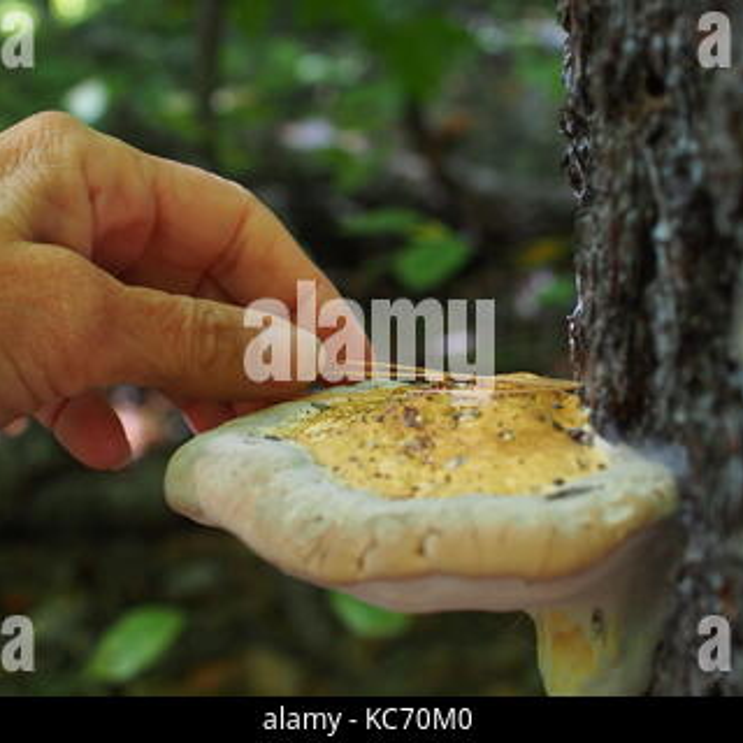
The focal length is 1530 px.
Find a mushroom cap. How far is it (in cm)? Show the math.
Location: (428, 491)
Edges: (168, 477), (674, 505)
Size in the image = √((674 − 168)² + (505 − 477)²) = 507 px
Real size ≈ 14.0 cm
Distance = focal length × real size ÷ size in the image = 1530 × 14.0 ÷ 507 = 42.2 cm
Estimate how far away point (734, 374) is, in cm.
41.5
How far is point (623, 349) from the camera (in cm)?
44.4
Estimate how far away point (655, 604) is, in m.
0.446
